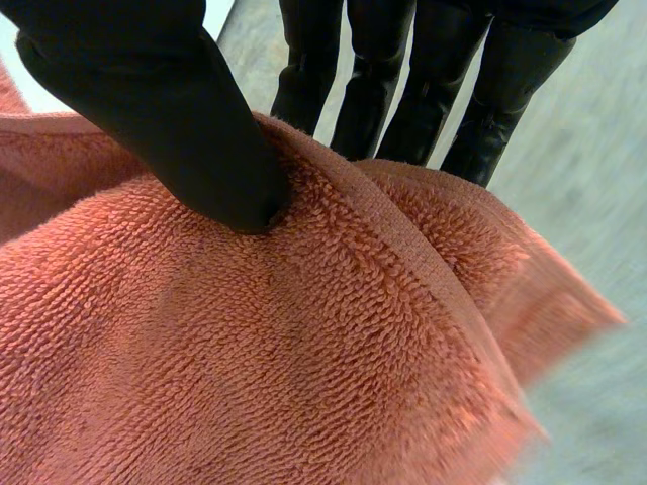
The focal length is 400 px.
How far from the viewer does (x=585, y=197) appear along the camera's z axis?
535 millimetres

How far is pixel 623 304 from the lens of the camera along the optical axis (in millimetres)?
509

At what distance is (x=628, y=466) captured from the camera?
50.0cm

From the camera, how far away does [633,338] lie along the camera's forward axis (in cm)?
50.2

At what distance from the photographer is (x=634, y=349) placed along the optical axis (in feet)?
1.65

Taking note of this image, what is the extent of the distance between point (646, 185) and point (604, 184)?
4.4 cm

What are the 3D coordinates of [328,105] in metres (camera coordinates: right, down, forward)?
(0.015, -0.251, 0.747)

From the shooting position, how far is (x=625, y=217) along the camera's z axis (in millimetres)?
512

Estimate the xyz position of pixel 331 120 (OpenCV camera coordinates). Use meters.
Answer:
(0.021, -0.221, 0.742)

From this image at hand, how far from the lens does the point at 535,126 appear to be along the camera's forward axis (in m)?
0.57

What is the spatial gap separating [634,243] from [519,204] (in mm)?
145

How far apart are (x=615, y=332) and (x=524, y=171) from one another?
24.5cm

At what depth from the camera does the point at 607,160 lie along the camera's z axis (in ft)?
1.72

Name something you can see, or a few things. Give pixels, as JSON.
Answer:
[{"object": "towel", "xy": [254, 354]}]

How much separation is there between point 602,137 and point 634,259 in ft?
0.54
